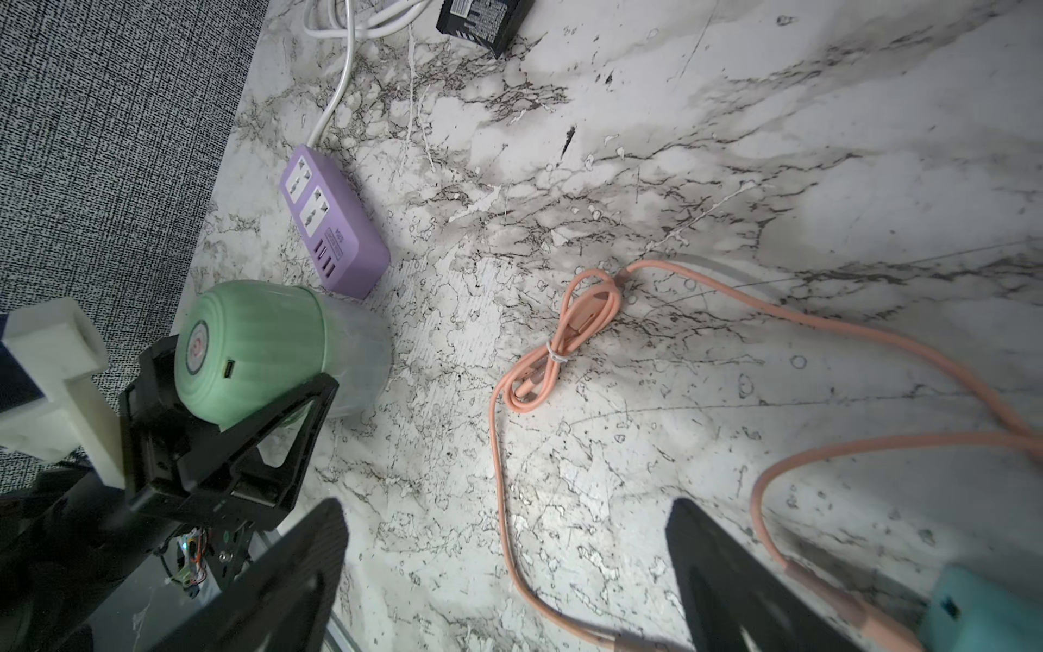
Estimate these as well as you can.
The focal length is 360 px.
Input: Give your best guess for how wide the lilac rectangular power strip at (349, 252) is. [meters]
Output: 0.059
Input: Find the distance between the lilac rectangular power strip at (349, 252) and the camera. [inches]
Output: 11.4
